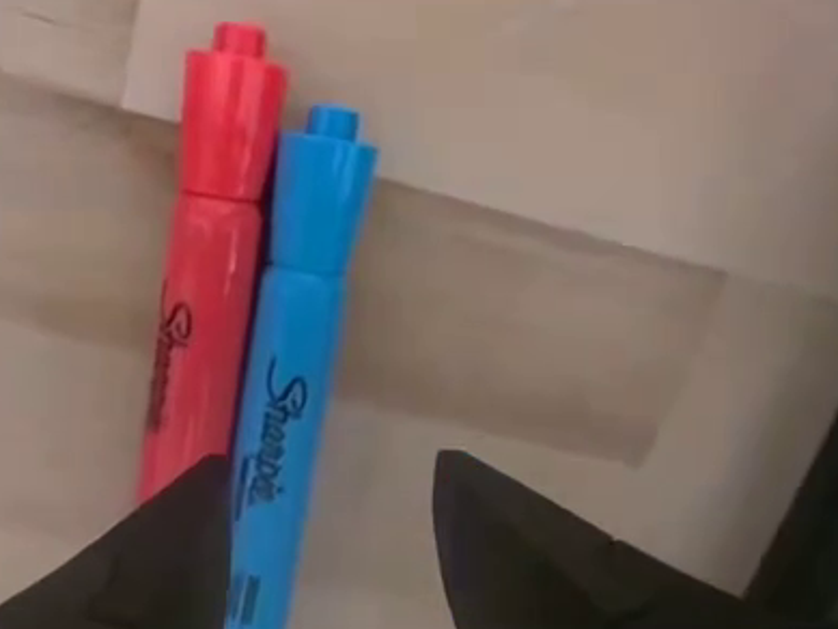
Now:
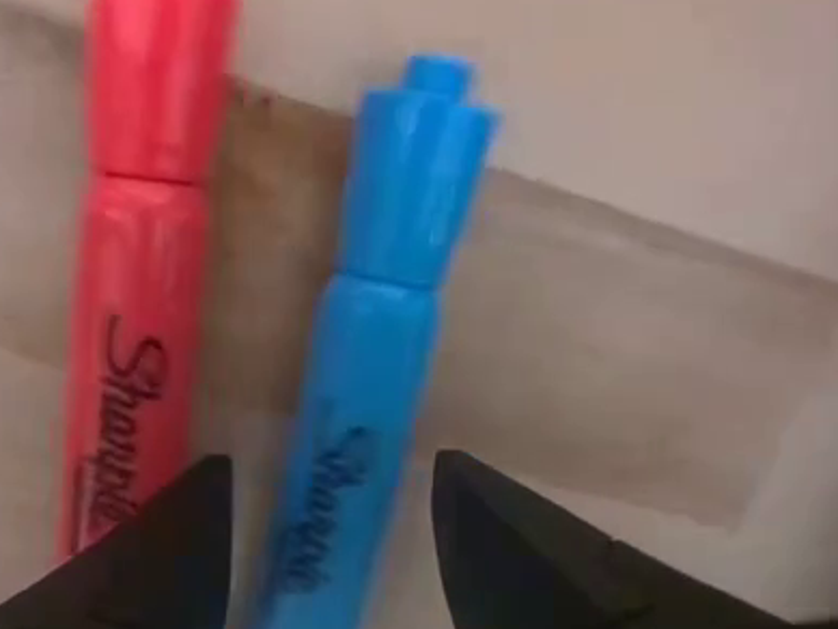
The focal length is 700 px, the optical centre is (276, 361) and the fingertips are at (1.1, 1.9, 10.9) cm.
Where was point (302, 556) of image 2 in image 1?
[261, 475]
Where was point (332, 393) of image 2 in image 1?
[274, 352]
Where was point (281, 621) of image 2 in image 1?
[250, 526]
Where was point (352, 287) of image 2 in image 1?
[281, 275]
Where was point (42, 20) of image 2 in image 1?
[83, 99]
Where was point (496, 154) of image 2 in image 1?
[390, 176]
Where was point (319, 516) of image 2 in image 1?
[271, 445]
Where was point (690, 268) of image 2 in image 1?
[579, 258]
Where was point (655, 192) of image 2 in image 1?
[544, 201]
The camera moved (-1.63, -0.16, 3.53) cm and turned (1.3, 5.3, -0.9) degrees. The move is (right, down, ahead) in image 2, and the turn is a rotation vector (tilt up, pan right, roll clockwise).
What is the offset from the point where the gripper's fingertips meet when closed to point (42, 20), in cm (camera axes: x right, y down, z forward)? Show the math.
Match in image 1: (83, 99)
Lens distortion: small
Corrected for the turn = (83, 99) rotated by (-1.3, -5.3, 0.9) degrees = (17, 106)
Parallax in y = 106 − 20 = 86 px
Pixels from centre = 106 − 361 = -255 px
Depth = (focal length × move down − pixels from centre × move ahead) / parallax = (700 × (-0.16) − (-255) × 3.53) / 86 = (-112 − (-900.15)) / 86 = 788.15 / 86 = 9.2 cm
Right of the camera = (x − centre x) × depth / focal length = (42 − 276) × 9.2 / 700 = -3.1 cm
Down from the camera = (y − centre y) × depth / focal length = (20 − 361) × 9.2 / 700 = -4.5 cm
From the fingertips = (right, down, depth) − fingertips = (-3.1, -4.5, 9.2) − (1.1, 1.9, 10.9) = (-4.2, -6.4, -1.7) cm
Between the fingers? no
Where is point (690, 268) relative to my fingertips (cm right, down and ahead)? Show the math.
Match in image 1: (579, 258)
Lens distortion: small
Corrected for the turn = (579, 258) rotated by (-1.3, -5.3, 0.9) degrees = (505, 282)
Parallax in x = 505 − 690 = -185 px
Pixels from centre = 505 − 276 = 229 px
Depth = (focal length × move right − pixels from centre × move ahead) / parallax = (700 × (-1.63) − 229 × 3.53) / (-185) = (-1141 − 808.37) / (-185) = -1949.37 / (-185) = 10.5 cm
Right of the camera = (x − centre x) × depth / focal length = (690 − 276) × 10.5 / 700 = 6.2 cm
Down from the camera = (y − centre y) × depth / focal length = (268 − 361) × 10.5 / 700 = -1.4 cm
From the fingertips = (right, down, depth) − fingertips = (6.2, -1.4, 10.5) − (1.1, 1.9, 10.9) = (5.1, -3.3, -0.4) cm
Between the fingers? no
